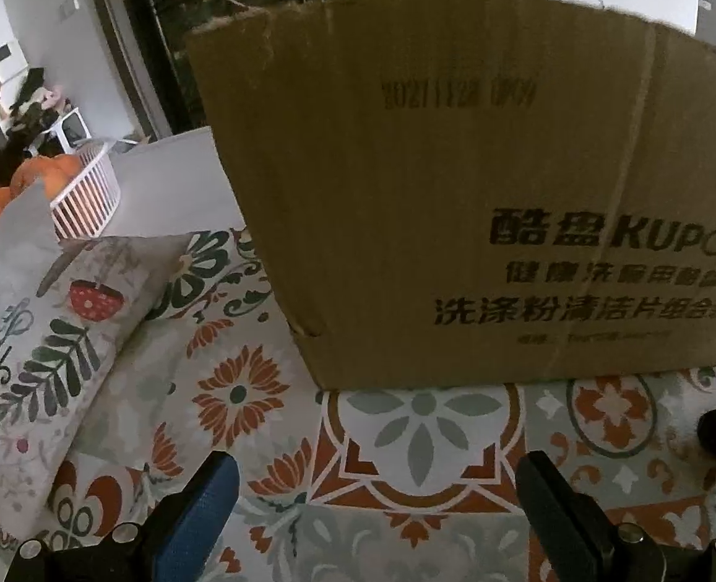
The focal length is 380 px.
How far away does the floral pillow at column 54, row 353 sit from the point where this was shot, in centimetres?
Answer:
16.5 centimetres
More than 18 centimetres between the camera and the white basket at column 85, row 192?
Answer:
yes
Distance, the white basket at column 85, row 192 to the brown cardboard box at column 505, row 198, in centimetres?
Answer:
40.0 centimetres
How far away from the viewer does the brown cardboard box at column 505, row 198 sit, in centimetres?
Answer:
8.9 centimetres
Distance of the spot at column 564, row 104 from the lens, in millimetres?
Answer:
68 millimetres
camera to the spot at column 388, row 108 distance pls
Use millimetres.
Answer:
75 millimetres
